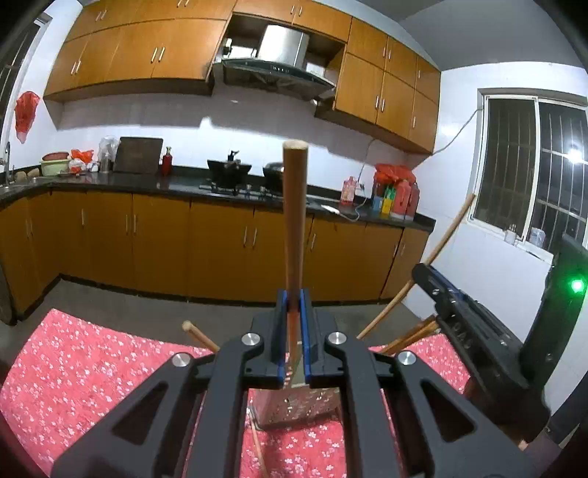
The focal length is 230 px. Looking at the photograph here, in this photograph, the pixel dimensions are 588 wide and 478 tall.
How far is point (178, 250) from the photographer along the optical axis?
126.5cm

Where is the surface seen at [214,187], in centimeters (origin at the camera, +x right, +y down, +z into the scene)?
(-51.9, -34.8, 140.7)

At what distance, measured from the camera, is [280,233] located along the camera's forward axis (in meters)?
1.413

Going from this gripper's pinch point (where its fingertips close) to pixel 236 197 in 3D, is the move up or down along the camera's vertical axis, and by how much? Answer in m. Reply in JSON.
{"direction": "up", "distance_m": 0.282}

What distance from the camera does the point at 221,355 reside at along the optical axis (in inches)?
2.74

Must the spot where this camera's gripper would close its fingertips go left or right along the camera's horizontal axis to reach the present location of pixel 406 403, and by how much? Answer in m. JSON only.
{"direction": "right", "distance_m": 0.036}

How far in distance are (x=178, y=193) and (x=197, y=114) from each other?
82.6 cm

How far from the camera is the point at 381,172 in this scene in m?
2.004

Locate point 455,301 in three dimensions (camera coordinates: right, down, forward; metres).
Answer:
(0.110, 0.042, 0.120)

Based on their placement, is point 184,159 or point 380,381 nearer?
point 380,381

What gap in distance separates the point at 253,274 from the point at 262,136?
1.108 meters

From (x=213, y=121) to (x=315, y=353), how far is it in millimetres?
1896

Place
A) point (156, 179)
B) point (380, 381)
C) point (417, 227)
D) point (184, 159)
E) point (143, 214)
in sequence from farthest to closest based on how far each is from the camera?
point (417, 227)
point (184, 159)
point (156, 179)
point (143, 214)
point (380, 381)

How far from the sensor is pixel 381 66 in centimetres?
136.4

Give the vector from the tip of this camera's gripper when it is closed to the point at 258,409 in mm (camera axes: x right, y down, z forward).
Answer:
(-47, 196, 110)

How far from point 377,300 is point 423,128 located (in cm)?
167.8

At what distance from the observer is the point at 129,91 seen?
3.876 ft

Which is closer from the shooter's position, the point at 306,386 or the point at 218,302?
the point at 306,386

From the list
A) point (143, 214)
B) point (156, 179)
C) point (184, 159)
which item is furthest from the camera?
point (184, 159)

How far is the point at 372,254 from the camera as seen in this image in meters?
1.674

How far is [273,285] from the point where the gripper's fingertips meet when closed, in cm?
143.5

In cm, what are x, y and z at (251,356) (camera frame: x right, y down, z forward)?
(-1.5, 4.3, 7.3)

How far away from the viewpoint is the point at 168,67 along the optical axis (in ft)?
3.291

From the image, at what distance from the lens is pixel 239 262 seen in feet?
4.611

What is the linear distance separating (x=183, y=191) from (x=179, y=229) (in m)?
0.230

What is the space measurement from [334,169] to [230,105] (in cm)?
107.3
